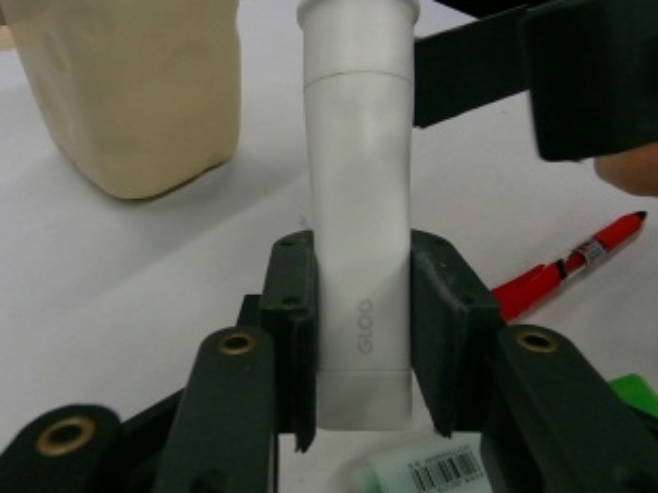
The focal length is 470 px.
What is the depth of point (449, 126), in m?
0.327
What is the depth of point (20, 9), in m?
0.187
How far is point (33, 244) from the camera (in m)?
0.214
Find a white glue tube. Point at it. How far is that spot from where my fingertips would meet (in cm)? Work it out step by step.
Where the fingertips would meet: at (359, 267), depth ~ 11.4 cm
White glue tube: at (357, 195), depth ~ 8.0 cm
Forward = object depth - fingertip depth = 8.0 - 11.4 = -3.4 cm
Right of the fingertips ~ -0.3 cm
Down from the fingertips ~ -1.5 cm
Distance = sqrt(forward**2 + right**2 + down**2) = sqrt((-3.4)**2 + (-0.3)**2 + (-1.5)**2) = 3.7 cm
